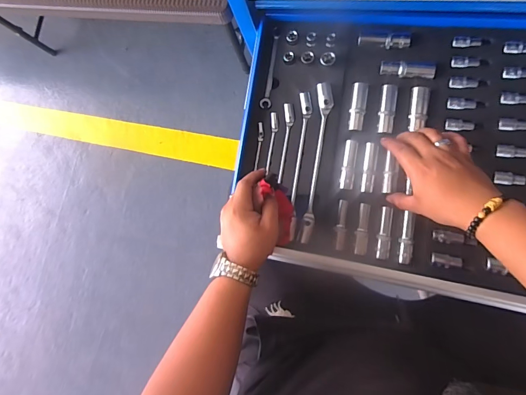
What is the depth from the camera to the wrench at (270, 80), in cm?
57.7
